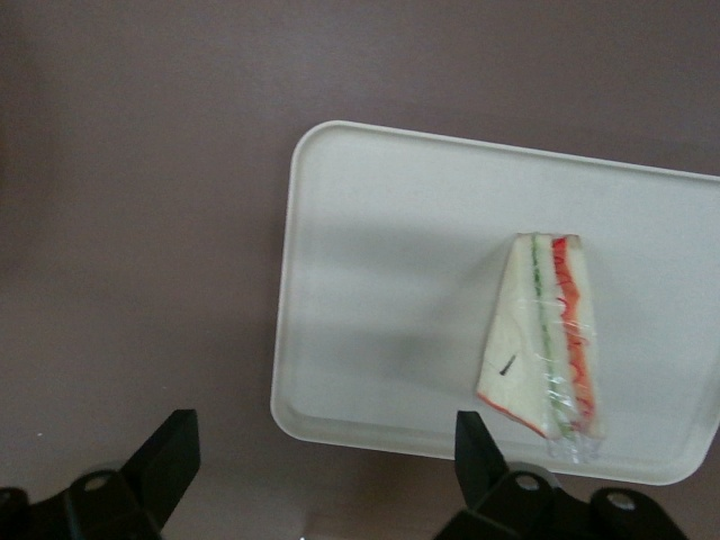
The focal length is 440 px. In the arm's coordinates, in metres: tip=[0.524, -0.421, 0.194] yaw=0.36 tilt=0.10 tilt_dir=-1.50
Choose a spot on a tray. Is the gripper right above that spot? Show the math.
Tray: at (383, 282)
Going straight down, the gripper lands at: (353, 278)
Offset right in the picture ≈ 0.024 m
Offset up in the picture ≈ -0.004 m
Picture right, in the arm's axes = (cos(yaw), sin(yaw)) = (cos(0.36), sin(0.36)) = (0.936, 0.352)
Picture up, in the arm's axes = (-sin(yaw), cos(yaw)) = (-0.352, 0.936)
Move = offset right × picture right + offset up × picture up = 0.024 × (0.936, 0.352) + (-0.004) × (-0.352, 0.936) = (0.024, 0.005) m
New position = tip + move = (0.524, -0.421) + (0.024, 0.005) = (0.548, -0.416) m
Length of the move = √(0.024² + 0.005²) = 0.025 m
Lined up (within 0.02 m)? 0.025 ≥ 0.02, so no
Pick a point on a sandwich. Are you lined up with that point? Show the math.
Sandwich: at (546, 339)
Going straight down, the gripper lands at: (353, 278)
Offset right in the picture ≈ 0.130 m
Offset up in the picture ≈ -0.024 m
Picture right, in the arm's axes = (cos(yaw), sin(yaw)) = (cos(0.36), sin(0.36)) = (0.936, 0.352)
Picture up, in the arm's axes = (-sin(yaw), cos(yaw)) = (-0.352, 0.936)
Move = offset right × picture right + offset up × picture up = 0.130 × (0.936, 0.352) + (-0.024) × (-0.352, 0.936) = (0.130, 0.023) m
New position = tip + move = (0.524, -0.421) + (0.130, 0.023) = (0.654, -0.398) m
Length of the move = √(0.130² + 0.023²) = 0.132 m
Lined up (within 0.02 m)? 0.132 ≥ 0.02, so no
